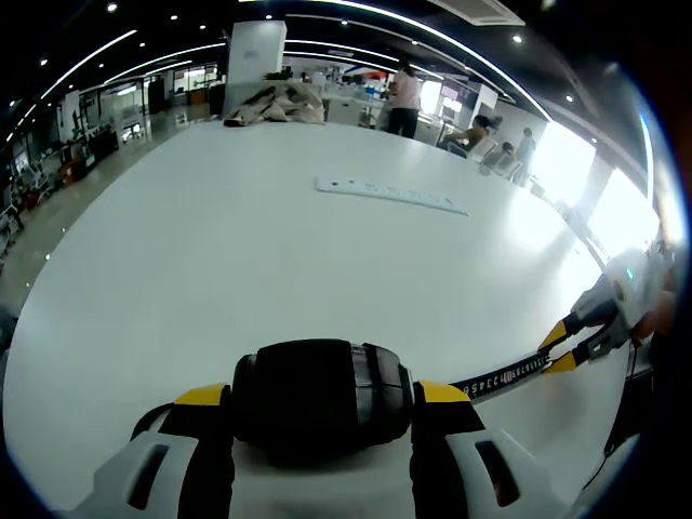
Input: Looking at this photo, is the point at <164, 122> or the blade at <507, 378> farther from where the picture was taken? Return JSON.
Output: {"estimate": "point at <164, 122>"}
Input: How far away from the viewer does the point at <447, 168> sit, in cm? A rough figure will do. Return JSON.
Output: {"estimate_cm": 60}
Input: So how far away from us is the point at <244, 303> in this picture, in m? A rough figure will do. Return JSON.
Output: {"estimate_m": 0.18}
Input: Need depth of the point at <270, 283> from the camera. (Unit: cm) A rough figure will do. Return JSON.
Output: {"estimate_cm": 20}
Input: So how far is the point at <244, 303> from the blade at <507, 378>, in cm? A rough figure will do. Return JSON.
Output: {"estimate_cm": 25}
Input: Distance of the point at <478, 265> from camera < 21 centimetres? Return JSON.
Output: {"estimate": false}
